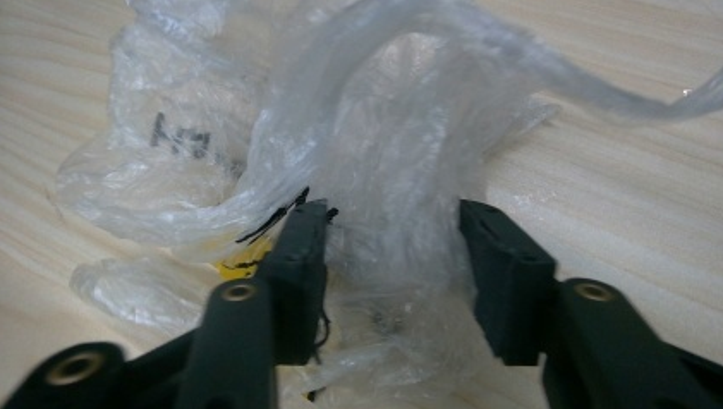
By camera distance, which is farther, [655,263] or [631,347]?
[655,263]

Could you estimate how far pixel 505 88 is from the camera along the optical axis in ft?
0.435

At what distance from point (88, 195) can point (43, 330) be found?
0.056 metres

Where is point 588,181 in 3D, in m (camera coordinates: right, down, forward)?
(0.081, -0.008, 0.133)

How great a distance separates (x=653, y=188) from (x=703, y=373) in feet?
0.297

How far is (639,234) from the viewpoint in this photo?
0.125 meters

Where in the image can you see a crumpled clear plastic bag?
[375, 128]

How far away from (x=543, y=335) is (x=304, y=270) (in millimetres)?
48

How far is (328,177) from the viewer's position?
119mm

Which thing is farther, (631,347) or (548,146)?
(548,146)

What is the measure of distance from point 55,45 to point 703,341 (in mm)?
304

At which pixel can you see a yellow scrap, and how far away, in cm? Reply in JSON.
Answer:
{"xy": [241, 260], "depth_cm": 11.9}

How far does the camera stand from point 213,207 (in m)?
0.124

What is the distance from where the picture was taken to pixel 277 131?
0.421 feet

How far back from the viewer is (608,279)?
0.121 metres

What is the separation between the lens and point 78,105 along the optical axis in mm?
179

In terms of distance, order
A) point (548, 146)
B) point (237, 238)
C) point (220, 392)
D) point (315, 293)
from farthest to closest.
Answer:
1. point (548, 146)
2. point (237, 238)
3. point (315, 293)
4. point (220, 392)

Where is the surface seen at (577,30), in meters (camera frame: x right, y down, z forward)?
(0.090, -0.072, 0.154)

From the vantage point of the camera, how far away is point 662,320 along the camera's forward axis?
116mm
